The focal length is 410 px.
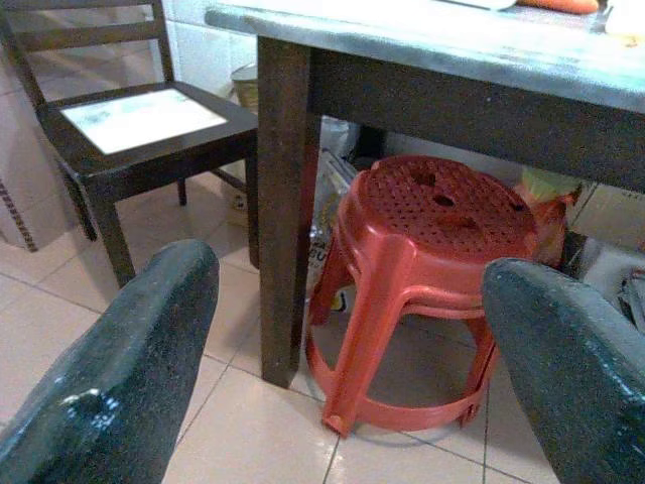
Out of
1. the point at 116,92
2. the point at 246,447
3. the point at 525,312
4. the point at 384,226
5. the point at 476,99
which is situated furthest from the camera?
the point at 116,92

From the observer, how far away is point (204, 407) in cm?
83.0

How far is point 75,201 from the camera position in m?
1.062

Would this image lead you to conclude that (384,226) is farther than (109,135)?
No

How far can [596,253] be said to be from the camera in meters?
0.919

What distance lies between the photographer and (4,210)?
39.85 inches

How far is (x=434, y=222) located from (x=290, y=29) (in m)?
0.332

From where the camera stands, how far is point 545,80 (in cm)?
32.8

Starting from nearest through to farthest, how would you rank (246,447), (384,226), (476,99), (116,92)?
(476,99) → (384,226) → (246,447) → (116,92)

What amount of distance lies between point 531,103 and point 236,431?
75.5 centimetres

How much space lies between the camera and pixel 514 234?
597mm

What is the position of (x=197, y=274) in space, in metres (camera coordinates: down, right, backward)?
(0.007, -0.027, -0.086)

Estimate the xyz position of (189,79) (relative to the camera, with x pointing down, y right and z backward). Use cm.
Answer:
(-49.5, -42.6, -126.0)

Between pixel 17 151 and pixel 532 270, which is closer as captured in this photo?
pixel 532 270

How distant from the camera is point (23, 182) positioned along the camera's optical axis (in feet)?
3.305

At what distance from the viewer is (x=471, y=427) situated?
850 millimetres

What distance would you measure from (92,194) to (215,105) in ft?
1.191

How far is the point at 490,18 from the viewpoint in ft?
1.547

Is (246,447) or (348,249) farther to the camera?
(246,447)

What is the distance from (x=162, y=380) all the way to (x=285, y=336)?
0.702 meters

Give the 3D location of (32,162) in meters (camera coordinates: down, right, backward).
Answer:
(-0.191, -0.735, -1.011)

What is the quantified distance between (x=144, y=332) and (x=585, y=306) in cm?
7.6

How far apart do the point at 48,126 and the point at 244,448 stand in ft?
2.404
